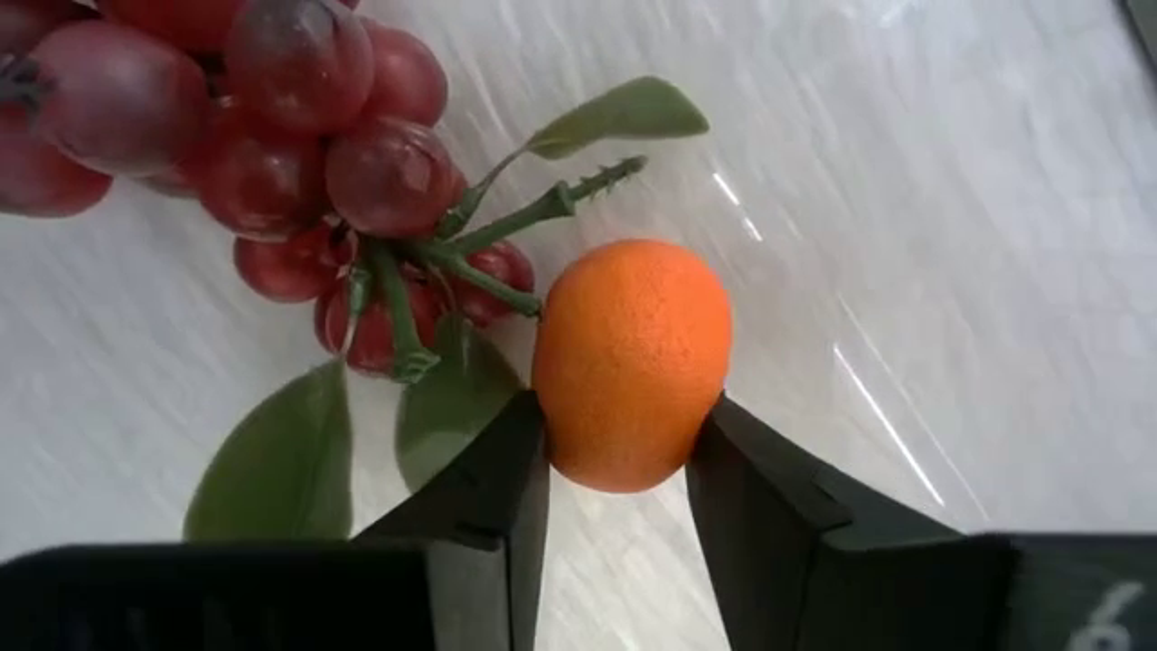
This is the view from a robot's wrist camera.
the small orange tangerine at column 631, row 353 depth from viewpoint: 8.9 cm.
